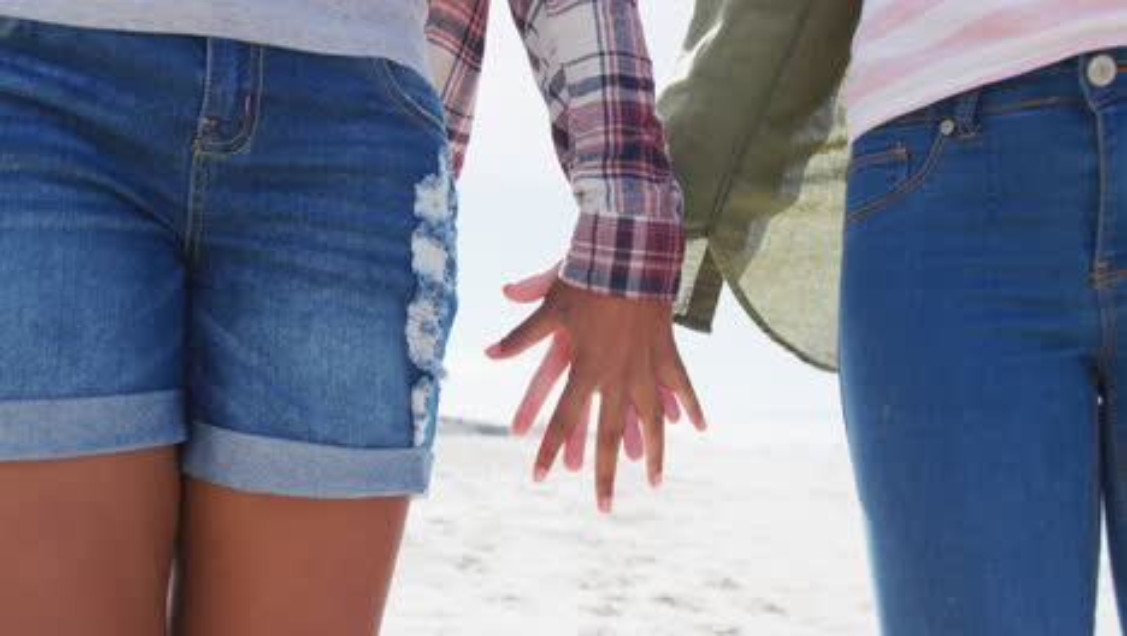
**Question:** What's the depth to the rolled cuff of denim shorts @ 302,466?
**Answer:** 4.3 feet

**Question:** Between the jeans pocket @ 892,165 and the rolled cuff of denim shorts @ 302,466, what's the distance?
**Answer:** 1.8 feet

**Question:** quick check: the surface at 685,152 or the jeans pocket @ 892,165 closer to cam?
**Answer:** The jeans pocket @ 892,165

